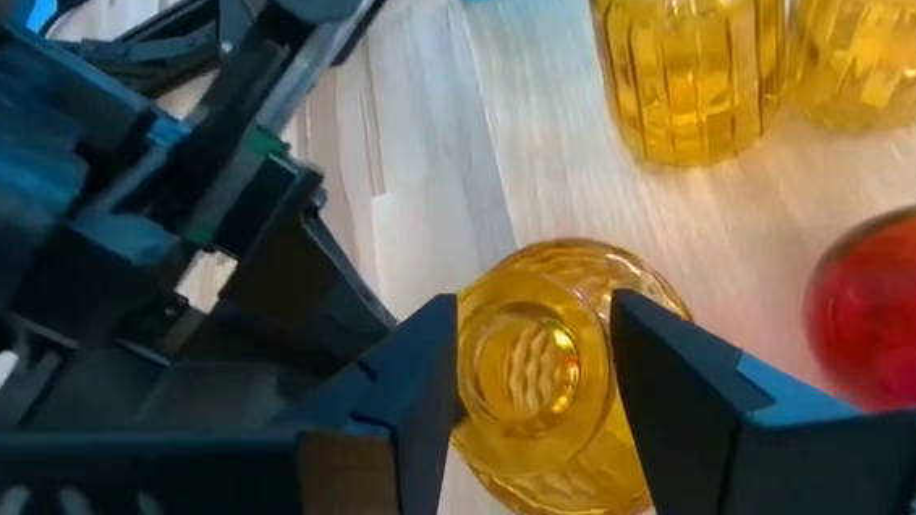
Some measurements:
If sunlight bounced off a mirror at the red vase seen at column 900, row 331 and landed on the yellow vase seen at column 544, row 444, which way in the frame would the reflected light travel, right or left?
left

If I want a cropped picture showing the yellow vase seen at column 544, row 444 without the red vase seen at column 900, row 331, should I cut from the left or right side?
right

